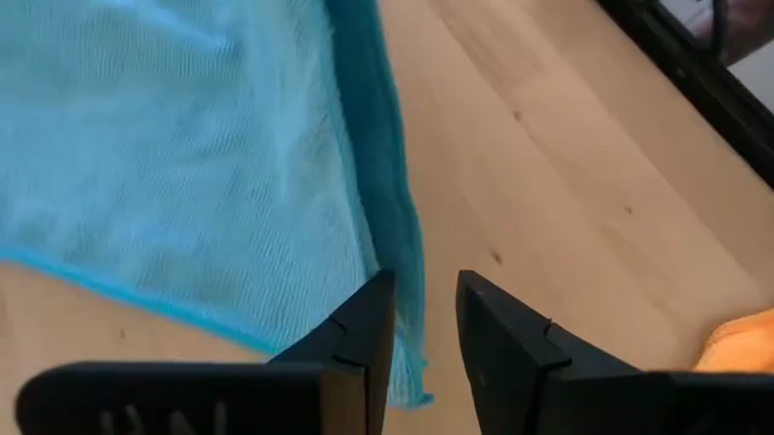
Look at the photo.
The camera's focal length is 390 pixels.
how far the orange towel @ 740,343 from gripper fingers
About 140 millimeters.
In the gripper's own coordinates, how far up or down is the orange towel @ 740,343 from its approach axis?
Down by 43 millimeters.
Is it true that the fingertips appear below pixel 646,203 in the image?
Yes.
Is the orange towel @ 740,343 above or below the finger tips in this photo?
Below.
